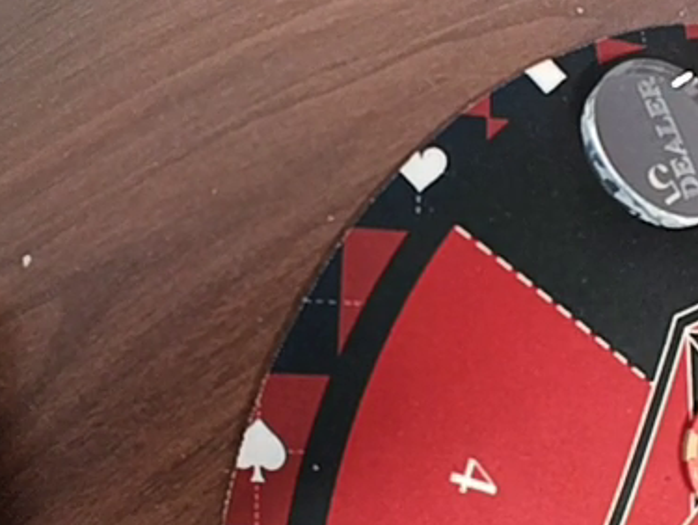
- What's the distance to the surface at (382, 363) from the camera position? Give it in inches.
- 6.7 inches.
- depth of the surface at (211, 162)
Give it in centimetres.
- 18.6 centimetres.
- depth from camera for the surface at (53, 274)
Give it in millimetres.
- 173 millimetres.
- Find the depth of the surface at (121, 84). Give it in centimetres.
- 19.2 centimetres.
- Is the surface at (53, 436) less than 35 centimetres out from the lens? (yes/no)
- Yes.
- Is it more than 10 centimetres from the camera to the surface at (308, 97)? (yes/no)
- Yes.
